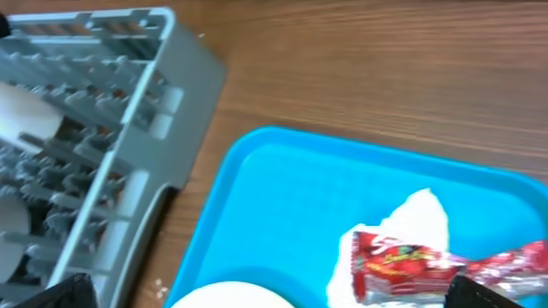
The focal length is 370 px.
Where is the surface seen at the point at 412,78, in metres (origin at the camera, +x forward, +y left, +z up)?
(0.361, -0.136, 0.075)

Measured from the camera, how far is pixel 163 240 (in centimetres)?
39.4

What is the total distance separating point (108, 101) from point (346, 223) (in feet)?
0.939

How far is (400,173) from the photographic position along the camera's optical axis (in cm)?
32.5

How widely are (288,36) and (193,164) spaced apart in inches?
7.50

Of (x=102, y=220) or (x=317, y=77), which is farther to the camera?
(x=317, y=77)

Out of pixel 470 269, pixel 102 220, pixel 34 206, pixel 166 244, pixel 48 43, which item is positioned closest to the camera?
pixel 470 269

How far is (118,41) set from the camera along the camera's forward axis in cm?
47.0

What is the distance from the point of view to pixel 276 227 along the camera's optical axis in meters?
0.349

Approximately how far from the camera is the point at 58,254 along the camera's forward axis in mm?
357

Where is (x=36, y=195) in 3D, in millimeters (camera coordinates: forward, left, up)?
(377, 251, -43)

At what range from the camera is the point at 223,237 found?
365mm

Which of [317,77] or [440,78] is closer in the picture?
[440,78]

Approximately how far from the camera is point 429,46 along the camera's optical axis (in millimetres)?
368

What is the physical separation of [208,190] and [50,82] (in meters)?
0.332

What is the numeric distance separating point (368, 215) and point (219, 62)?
0.832 feet

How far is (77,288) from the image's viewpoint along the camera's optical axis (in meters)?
0.085
